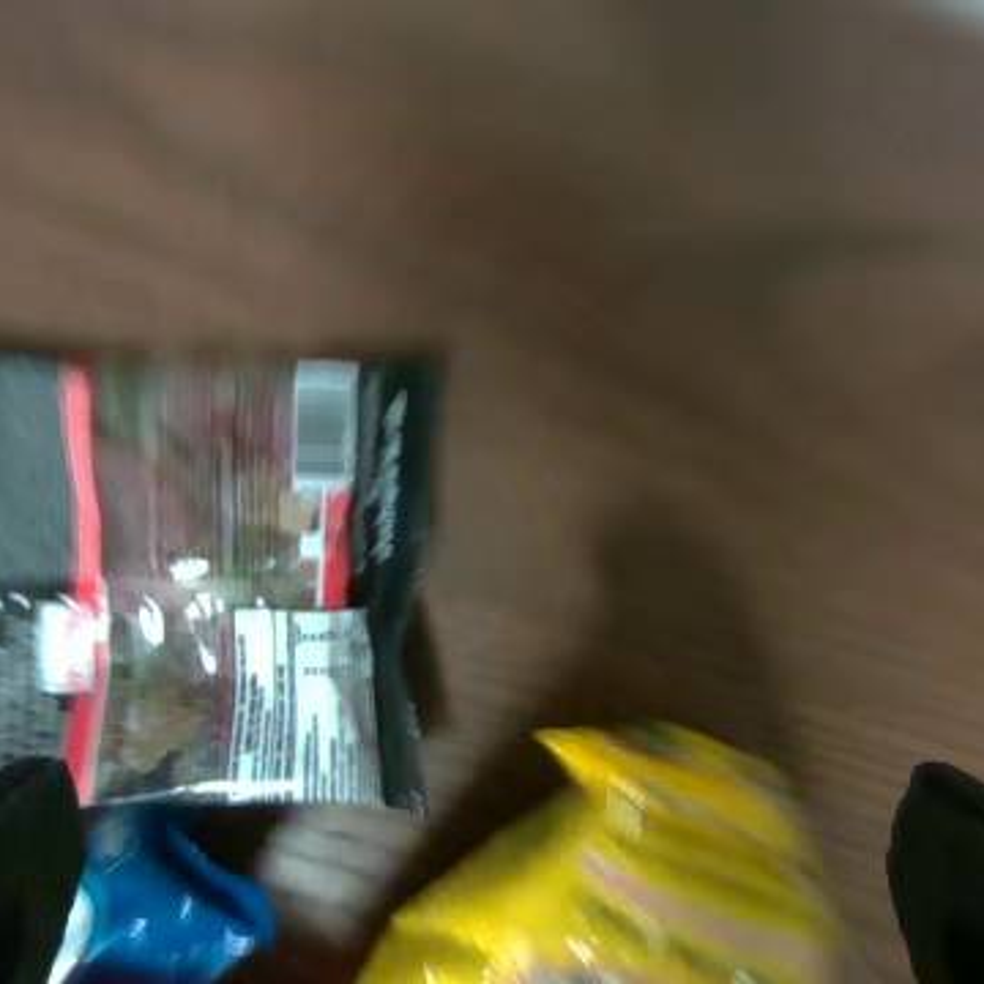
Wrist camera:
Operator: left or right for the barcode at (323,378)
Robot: Confirmed: left.
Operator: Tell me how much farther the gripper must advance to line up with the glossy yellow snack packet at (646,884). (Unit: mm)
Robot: 49 millimetres in the pointing direction.
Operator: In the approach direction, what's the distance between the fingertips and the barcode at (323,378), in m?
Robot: Roughly 0.149 metres.
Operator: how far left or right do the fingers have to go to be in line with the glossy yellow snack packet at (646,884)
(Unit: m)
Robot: Estimate: 0.033 metres to the right.
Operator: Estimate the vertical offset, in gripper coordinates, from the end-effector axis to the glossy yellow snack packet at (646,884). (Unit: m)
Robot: Move 0.070 metres down.
